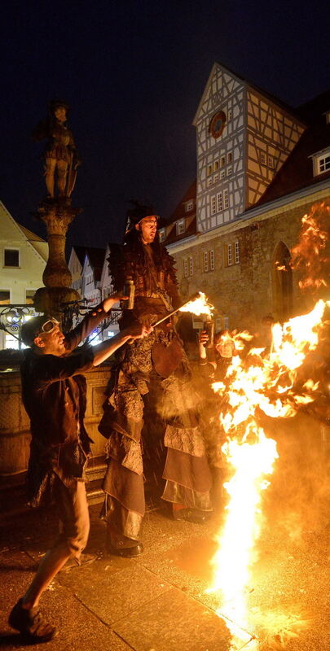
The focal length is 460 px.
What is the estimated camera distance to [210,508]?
14.2 feet

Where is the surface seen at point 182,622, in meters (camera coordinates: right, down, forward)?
(0.11, 1.78, 2.73)

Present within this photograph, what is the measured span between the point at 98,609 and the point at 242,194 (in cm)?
2287

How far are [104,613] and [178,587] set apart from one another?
540 millimetres

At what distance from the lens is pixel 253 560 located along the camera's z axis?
3475 mm

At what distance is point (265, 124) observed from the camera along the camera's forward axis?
23.9 metres

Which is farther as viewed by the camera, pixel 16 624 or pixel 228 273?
pixel 228 273

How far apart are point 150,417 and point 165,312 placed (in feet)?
3.48

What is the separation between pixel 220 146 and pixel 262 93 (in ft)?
10.9

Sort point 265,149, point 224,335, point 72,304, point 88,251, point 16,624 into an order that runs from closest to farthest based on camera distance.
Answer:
point 16,624
point 224,335
point 72,304
point 265,149
point 88,251

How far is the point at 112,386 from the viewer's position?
415cm

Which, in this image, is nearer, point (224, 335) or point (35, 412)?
point (35, 412)

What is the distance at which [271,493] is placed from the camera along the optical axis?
476 centimetres

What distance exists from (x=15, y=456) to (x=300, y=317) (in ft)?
12.3

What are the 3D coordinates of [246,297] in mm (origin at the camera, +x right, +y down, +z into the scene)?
(4408, -1521, 24672)

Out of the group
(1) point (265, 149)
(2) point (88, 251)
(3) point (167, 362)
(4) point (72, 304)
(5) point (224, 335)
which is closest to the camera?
(3) point (167, 362)

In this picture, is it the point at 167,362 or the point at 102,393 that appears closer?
the point at 167,362

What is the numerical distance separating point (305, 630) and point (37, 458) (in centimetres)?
187

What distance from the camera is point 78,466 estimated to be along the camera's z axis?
282 cm

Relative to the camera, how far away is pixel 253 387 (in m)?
5.09

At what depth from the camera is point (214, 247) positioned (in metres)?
26.9

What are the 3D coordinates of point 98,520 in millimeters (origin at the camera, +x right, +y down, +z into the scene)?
(-642, 1875, 4383)

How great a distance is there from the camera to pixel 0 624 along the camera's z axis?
109 inches
